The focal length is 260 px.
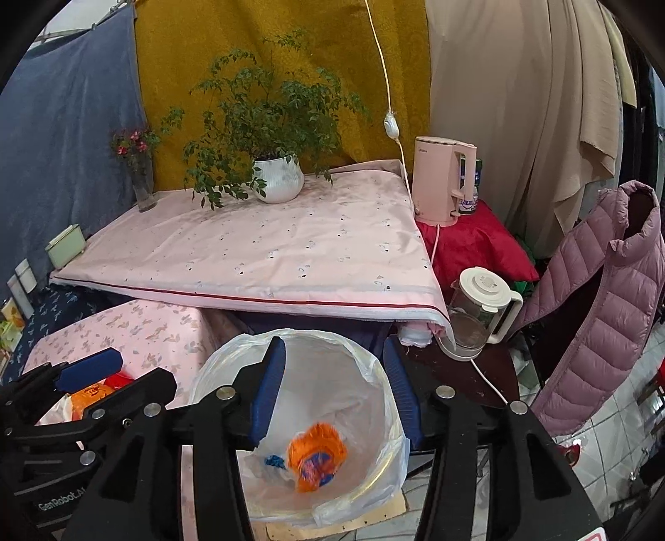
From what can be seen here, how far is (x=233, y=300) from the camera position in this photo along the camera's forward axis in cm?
40.6

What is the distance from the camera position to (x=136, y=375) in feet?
0.993

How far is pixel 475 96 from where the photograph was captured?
554 millimetres

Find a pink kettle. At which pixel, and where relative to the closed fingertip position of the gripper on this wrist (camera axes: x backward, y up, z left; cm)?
(443, 183), offset (-47.7, 29.1, -28.7)

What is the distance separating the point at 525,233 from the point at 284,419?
1029mm

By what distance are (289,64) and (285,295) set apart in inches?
28.43

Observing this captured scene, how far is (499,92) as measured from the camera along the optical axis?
511mm

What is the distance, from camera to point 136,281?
45.0 cm

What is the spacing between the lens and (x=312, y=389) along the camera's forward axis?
1.329 feet

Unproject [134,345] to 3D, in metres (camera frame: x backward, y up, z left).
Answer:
(-0.353, -0.119, 0.363)

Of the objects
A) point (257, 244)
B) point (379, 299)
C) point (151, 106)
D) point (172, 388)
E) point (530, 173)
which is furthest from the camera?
point (151, 106)

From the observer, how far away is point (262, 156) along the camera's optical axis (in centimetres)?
70.5

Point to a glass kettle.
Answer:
(482, 312)

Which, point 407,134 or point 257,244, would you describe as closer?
point 257,244

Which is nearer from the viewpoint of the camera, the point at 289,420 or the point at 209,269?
the point at 289,420

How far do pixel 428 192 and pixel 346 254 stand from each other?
335 millimetres

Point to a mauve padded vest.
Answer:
[599,300]

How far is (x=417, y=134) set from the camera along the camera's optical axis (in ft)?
2.287

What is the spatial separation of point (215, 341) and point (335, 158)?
742 mm

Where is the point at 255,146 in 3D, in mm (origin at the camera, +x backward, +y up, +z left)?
(-693, 412, 243)
